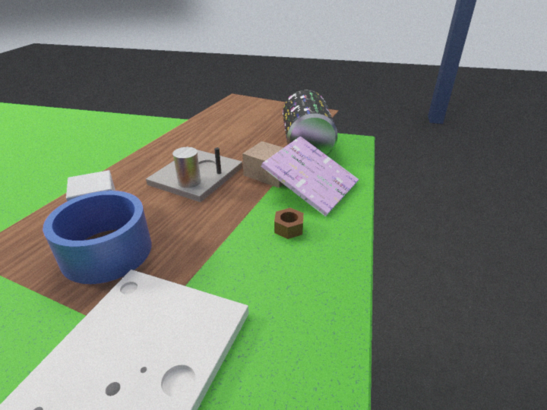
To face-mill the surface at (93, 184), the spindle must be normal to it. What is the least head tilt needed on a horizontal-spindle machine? 90 deg
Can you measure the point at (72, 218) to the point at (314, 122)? 0.325 m
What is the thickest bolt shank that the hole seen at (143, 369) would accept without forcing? 0.005 m
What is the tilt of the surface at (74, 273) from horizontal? 90 deg
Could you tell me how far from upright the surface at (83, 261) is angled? 0 deg
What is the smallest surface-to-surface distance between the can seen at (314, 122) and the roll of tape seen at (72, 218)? 0.234 m
